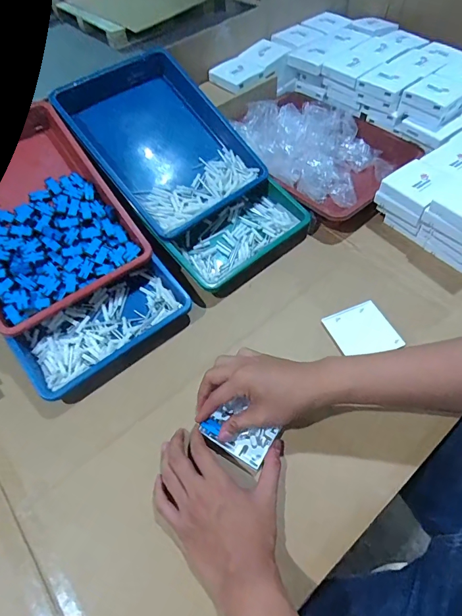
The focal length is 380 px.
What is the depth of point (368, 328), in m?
0.544
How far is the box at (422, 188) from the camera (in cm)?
62.7
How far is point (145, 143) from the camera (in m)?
0.626
